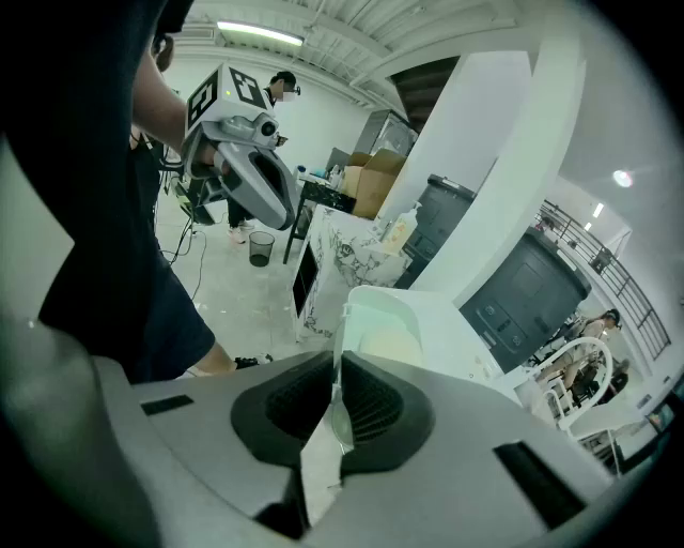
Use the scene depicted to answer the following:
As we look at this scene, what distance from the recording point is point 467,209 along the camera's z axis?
84.7 centimetres

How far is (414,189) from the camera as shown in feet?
4.141

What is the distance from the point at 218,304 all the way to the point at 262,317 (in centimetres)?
33.2

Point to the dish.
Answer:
(379,326)

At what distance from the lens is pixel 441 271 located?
0.690m

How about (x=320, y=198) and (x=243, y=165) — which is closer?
(x=243, y=165)

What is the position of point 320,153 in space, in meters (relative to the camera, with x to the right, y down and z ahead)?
(-0.393, -2.038, 2.423)

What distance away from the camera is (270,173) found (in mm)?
161

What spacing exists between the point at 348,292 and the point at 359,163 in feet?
4.449

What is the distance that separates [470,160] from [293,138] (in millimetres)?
2498

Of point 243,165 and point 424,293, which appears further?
point 424,293

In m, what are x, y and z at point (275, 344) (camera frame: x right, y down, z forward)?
(-0.431, 0.464, 0.936)

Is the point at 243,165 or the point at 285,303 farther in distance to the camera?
the point at 285,303

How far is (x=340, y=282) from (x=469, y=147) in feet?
5.666

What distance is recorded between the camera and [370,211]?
1.533m

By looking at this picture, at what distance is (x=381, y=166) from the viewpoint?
126.7cm

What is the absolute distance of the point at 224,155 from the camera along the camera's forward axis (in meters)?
0.114

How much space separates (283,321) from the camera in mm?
1085
